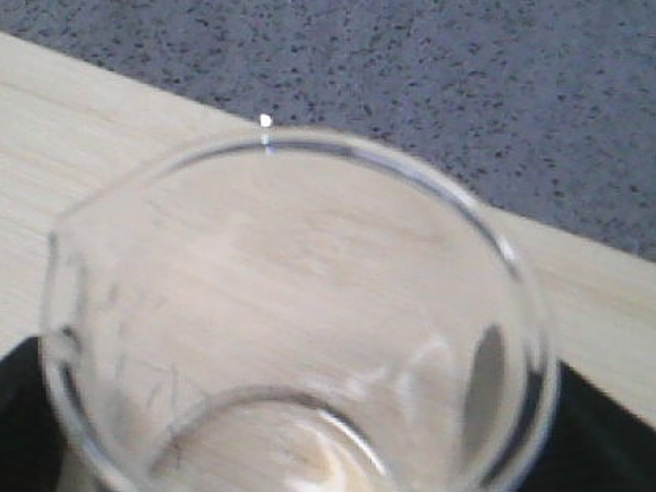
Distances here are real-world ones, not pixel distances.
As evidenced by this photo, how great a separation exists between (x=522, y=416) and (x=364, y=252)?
0.201 ft

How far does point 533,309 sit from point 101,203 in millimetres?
89

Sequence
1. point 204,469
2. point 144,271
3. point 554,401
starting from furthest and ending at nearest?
point 144,271
point 204,469
point 554,401

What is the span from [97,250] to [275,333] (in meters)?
0.039

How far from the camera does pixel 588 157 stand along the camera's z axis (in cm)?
21.6

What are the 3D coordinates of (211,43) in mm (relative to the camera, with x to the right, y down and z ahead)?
(-36, -61, 230)

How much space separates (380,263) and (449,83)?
9.2 cm

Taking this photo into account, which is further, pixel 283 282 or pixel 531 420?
pixel 283 282

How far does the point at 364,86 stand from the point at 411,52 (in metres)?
0.024

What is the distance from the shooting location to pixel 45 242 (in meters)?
0.151

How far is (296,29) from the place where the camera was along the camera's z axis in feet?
0.784

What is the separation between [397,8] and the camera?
0.254 metres

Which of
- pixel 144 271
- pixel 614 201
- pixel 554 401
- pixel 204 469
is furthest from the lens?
pixel 614 201

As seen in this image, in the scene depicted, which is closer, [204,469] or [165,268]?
[204,469]

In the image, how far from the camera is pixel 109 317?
14.0 cm

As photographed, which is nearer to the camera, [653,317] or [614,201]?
[653,317]

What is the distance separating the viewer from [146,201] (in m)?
0.161

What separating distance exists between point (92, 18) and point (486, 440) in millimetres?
174

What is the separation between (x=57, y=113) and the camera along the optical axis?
0.576 feet

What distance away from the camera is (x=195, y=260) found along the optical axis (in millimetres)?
154

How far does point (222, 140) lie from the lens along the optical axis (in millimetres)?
172

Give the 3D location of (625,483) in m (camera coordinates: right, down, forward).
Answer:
(0.029, 0.023, 0.081)

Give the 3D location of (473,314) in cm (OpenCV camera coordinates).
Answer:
(2.8, 1.3, 15.2)
